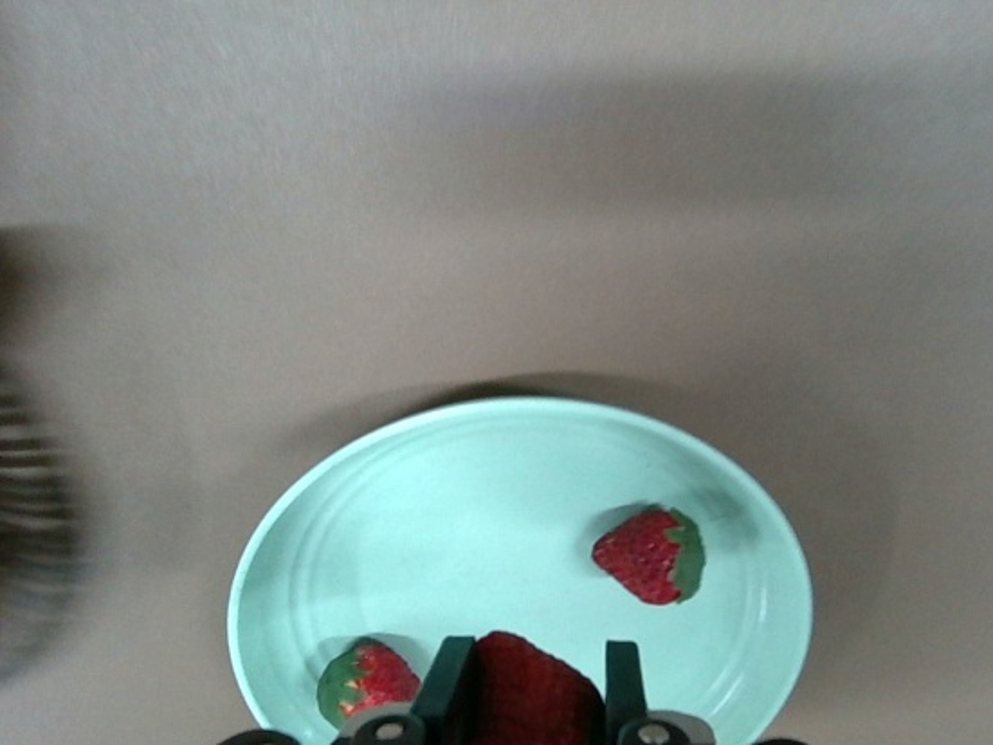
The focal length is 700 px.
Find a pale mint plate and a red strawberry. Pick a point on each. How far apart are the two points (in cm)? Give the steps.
Pale mint plate: at (458, 518), depth ~ 24.1 cm
Red strawberry: at (655, 551), depth ~ 23.0 cm
Difference across the image ~ 6.7 cm
Depth difference = 24.1 - 23.0 = 1.1 cm
Total distance = sqrt(difference across the image**2 + depth difference**2) = sqrt(6.7**2 + 1.1**2) = 6.8 cm
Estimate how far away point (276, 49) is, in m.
0.176
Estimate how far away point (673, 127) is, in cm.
19.2
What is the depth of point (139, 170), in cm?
18.7
